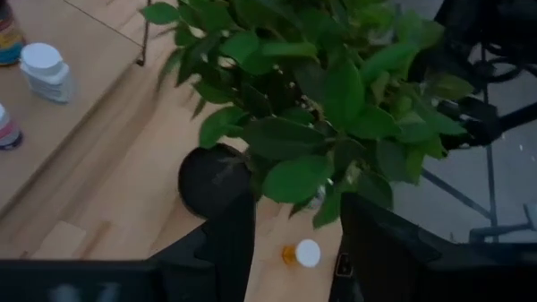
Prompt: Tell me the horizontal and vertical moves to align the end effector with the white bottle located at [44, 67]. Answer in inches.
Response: Left 11.9 inches and up 1.4 inches.

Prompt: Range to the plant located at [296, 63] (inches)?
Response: 7.3 inches.

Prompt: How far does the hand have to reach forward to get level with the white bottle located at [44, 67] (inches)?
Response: 11.1 inches.

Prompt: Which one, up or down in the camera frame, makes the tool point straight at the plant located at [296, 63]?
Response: Up.

